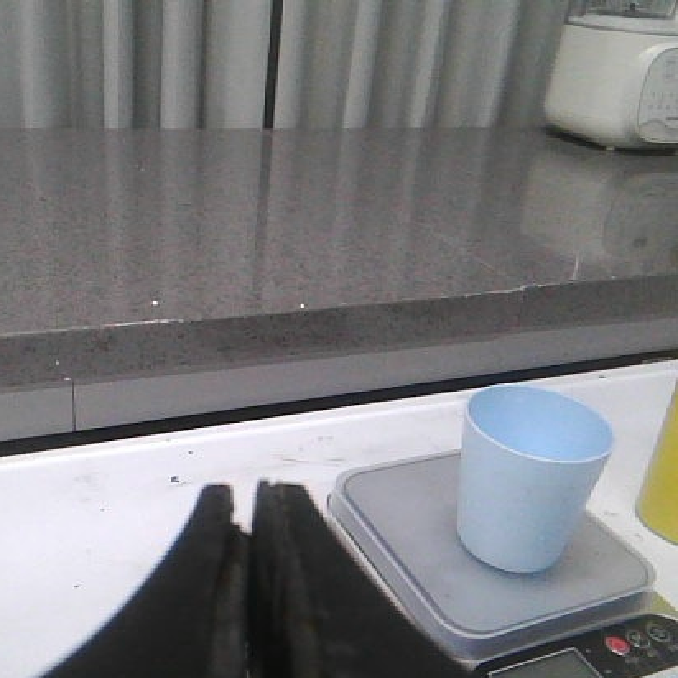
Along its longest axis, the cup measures 10.1 centimetres.
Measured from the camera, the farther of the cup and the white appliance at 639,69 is the white appliance.
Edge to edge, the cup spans 6.6 centimetres.
